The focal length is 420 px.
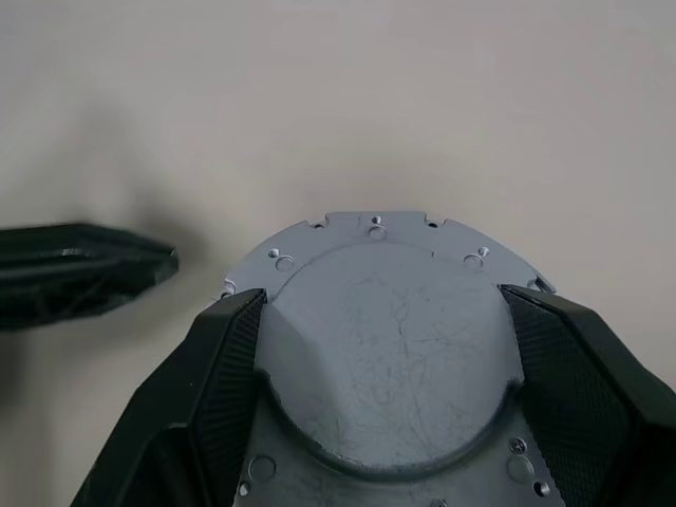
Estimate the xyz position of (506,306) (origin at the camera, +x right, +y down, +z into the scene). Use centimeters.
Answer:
(3.8, 1.1, 9.3)

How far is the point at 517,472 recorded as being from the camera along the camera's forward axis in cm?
7.6

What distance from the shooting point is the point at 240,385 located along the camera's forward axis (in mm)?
76

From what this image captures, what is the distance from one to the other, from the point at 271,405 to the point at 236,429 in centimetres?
1.2

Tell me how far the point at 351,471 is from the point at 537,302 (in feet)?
0.161

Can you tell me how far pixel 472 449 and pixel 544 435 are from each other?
0.042 ft

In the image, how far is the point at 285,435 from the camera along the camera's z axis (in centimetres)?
8.1

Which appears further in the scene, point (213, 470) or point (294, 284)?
point (294, 284)

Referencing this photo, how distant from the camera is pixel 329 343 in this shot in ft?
0.293

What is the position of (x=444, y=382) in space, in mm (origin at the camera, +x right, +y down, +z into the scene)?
(22, 26, 85)

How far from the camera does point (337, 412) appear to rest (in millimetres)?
81

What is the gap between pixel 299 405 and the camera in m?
0.082

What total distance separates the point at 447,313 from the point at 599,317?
2.9 centimetres

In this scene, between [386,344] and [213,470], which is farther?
[386,344]

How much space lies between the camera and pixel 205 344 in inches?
2.75

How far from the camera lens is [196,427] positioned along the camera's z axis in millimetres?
58

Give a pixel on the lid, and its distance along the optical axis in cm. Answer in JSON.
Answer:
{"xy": [391, 316], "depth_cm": 9.3}

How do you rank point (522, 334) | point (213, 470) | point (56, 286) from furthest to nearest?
point (56, 286)
point (522, 334)
point (213, 470)
